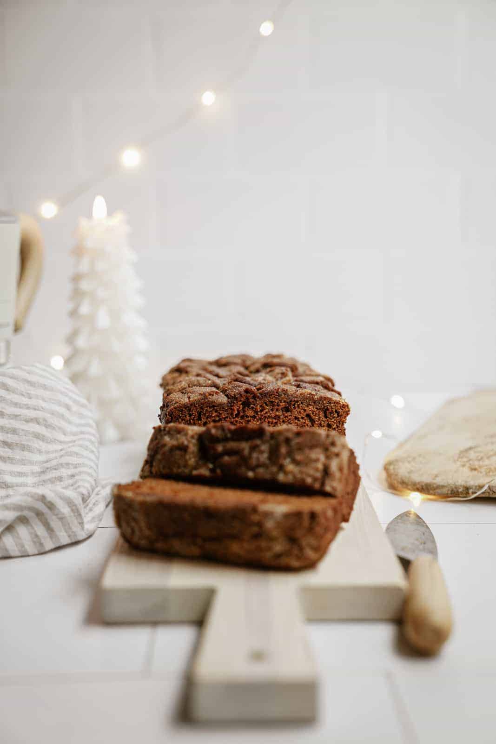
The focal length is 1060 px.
Measured from the camera, the light wood serving board near 256,615 is 0.48 metres away.
The depth of pixel 66,443 exceeds that of the knife near 421,583 by 0.15 metres.
The cutting board handle near 254,654 has a depth from the camera of 0.46 metres.
